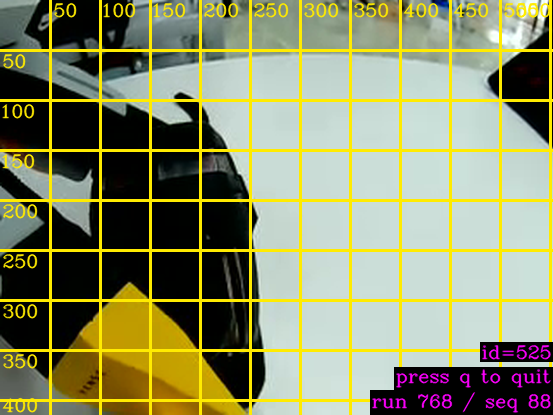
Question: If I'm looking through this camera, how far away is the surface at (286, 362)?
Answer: around 0.14 meters

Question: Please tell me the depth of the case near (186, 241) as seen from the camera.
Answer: around 0.10 meters

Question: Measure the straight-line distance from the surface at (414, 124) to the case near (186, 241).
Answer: around 0.23 meters

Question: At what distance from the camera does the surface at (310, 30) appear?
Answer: around 2.79 meters

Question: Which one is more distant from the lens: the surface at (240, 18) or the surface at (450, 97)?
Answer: the surface at (240, 18)

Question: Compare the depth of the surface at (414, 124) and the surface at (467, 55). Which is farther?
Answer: the surface at (467, 55)

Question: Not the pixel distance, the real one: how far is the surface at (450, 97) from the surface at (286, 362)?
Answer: around 0.30 meters

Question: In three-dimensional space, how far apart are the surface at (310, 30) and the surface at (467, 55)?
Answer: around 1.45 meters

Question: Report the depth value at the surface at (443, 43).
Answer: around 2.96 meters

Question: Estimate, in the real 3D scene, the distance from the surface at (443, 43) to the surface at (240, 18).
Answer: around 1.88 meters

